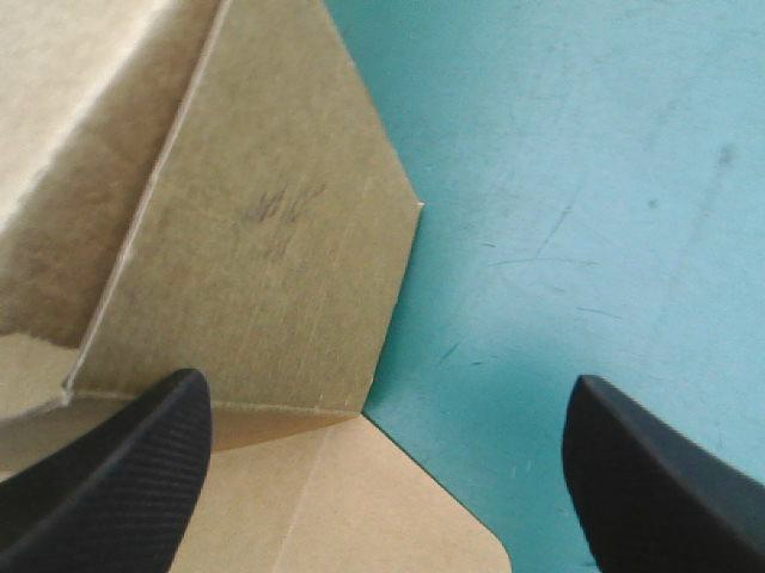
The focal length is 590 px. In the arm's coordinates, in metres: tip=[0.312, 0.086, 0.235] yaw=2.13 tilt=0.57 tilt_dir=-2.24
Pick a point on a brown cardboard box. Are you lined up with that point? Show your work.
Brown cardboard box: at (256, 271)
Where the gripper would land: (452, 385)
Error right in the image ≈ -0.036 m
Error up in the image ≈ 0.032 m
Image right, in the arm's axes = (cos(yaw), sin(yaw)) = (cos(2.13), sin(2.13)) = (-0.531, 0.848)
Image up, in the arm's axes = (-sin(yaw), cos(yaw)) = (-0.848, -0.531)
Move = error right × image right + error up × image up = -0.036 × (-0.531, 0.848) + 0.032 × (-0.848, -0.531) = (-0.008, -0.048) m
New position = tip + move = (0.312, 0.086) + (-0.008, -0.048) = (0.304, 0.038) m
Length of the move = √((-0.008)² + (-0.048)²) = 0.049 m
Lined up (within 0.02 m)? 0.049 ≥ 0.02, so no
